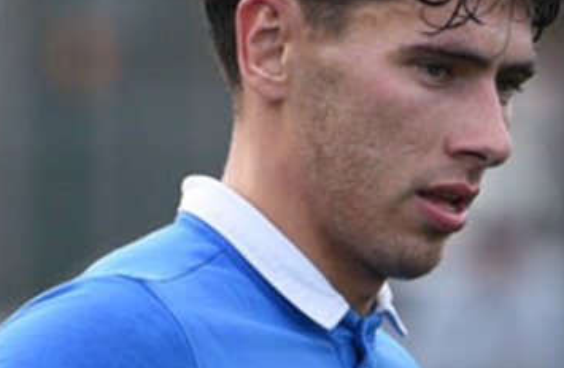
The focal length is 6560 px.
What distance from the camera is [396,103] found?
24.3 ft

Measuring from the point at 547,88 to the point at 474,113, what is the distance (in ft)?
72.1

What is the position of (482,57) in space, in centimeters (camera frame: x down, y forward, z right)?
(-14, 746, 23)

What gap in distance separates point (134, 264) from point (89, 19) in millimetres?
25827

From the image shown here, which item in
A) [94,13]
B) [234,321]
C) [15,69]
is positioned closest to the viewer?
[234,321]

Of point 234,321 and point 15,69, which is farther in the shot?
point 15,69

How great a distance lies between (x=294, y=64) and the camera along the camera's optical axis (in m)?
7.49

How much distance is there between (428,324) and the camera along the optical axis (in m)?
23.2

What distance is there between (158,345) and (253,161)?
0.69 metres

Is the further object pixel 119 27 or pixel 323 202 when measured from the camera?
pixel 119 27

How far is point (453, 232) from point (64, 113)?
26.9 meters

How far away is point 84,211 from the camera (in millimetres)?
34182

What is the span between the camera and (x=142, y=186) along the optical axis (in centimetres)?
3824

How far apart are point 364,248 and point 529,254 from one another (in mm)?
15593

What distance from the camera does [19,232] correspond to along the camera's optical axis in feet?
144

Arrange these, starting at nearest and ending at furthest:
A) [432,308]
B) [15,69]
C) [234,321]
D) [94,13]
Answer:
[234,321] < [432,308] < [94,13] < [15,69]

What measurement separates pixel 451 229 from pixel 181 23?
3280 centimetres

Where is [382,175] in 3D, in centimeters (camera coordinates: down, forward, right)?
(-1, 744, 11)

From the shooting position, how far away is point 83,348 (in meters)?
6.84

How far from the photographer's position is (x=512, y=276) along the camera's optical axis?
22987mm

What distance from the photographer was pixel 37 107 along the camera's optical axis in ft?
117

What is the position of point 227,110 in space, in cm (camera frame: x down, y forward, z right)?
(-48, 4274, -35)

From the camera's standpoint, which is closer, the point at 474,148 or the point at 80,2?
the point at 474,148
